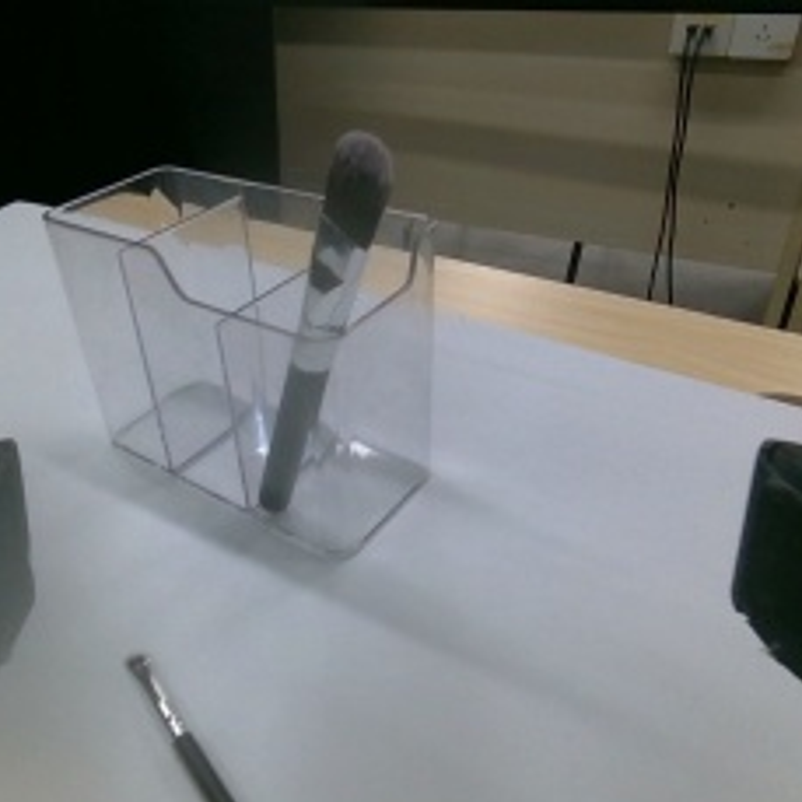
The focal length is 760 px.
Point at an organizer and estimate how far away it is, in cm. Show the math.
Position in the image: (183, 243)
Opposite edges: (207, 491), (267, 188)
Size in the image = sqrt((267 - 207)^2 + (491 - 188)^2) = 309 px
True size: about 11.2 cm
Depth = focal length * true size / size in the image = 760 * 11.2 / 309 = 27.5 cm
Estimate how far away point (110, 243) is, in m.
0.244
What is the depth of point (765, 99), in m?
1.173
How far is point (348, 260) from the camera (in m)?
0.191
